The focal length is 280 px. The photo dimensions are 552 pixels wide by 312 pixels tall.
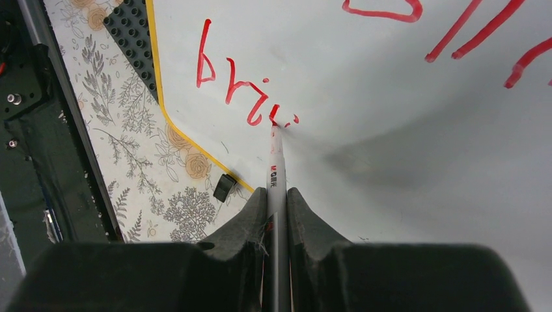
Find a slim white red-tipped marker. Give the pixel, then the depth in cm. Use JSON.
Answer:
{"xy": [276, 166], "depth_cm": 14.8}

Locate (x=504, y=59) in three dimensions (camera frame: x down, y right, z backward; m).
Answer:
(-0.035, 0.079, -0.097)

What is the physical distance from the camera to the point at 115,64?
12.64 inches

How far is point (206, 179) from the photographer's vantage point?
11.68 inches

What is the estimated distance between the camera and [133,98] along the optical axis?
315 millimetres

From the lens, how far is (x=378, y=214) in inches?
7.12

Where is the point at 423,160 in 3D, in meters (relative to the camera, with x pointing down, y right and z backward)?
(0.000, 0.072, -0.139)

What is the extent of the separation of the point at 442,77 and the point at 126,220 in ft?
1.078

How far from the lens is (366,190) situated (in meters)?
0.174

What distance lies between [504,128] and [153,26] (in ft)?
0.712

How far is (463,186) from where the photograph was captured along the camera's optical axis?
0.134m

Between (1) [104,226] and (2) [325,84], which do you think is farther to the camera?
(1) [104,226]

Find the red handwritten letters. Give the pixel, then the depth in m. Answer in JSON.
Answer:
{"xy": [235, 88], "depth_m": 0.189}

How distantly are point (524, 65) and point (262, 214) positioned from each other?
10.5 cm

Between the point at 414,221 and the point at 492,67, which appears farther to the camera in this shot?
the point at 414,221

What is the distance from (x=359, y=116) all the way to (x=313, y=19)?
2.05 inches

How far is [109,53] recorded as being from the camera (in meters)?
0.323

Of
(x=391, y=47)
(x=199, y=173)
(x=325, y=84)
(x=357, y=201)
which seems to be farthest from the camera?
(x=199, y=173)

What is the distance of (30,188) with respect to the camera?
13.22 inches
